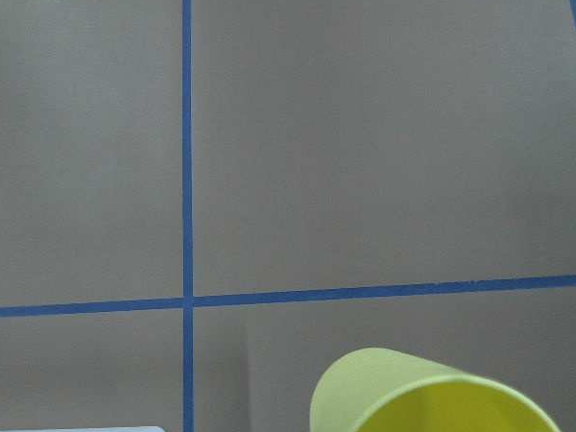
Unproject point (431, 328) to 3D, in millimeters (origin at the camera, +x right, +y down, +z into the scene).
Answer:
(128, 101, 398)

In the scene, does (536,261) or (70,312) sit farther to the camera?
(70,312)

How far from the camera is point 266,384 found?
0.407 meters

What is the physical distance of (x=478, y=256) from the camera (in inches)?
15.96

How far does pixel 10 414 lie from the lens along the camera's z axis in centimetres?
43.3

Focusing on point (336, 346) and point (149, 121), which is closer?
point (336, 346)

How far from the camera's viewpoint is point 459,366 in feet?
1.275

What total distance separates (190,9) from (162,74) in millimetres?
83

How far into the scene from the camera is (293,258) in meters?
0.428

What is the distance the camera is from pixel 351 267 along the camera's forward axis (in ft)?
1.375

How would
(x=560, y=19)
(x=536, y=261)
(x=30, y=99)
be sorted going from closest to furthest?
(x=536, y=261) < (x=560, y=19) < (x=30, y=99)

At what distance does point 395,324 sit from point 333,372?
0.202m

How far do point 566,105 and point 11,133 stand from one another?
0.580 metres

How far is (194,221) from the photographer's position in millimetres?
450

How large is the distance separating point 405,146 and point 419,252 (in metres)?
0.104

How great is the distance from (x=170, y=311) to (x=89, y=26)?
342 mm

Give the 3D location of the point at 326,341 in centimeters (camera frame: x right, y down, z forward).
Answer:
(3.6, 11.5, 40.8)

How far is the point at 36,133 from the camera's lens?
49.6cm

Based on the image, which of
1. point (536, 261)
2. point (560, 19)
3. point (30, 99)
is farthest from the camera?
point (30, 99)

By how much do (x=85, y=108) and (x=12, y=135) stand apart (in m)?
0.091

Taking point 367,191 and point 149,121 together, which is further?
point 149,121

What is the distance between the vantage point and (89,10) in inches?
20.50

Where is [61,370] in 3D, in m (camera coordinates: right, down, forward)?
(-0.222, 0.152, 0.436)
